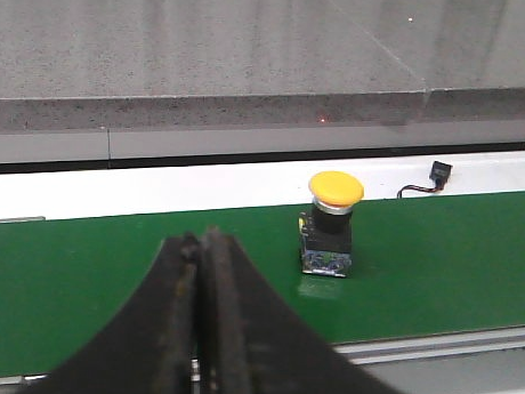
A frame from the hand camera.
Suppose the image is rotated so its right edge becomes the top edge. Would the green conveyor belt at pixel (21, 294) be above or below the yellow button at pixel (338, 189)?
A) below
B) above
Answer: A) below
If you sort the yellow button at pixel (338, 189) and the green conveyor belt at pixel (21, 294) by x ascending, which is at index 0, the green conveyor belt at pixel (21, 294) or the yellow button at pixel (338, 189)?
A) the yellow button
B) the green conveyor belt
Answer: B) the green conveyor belt
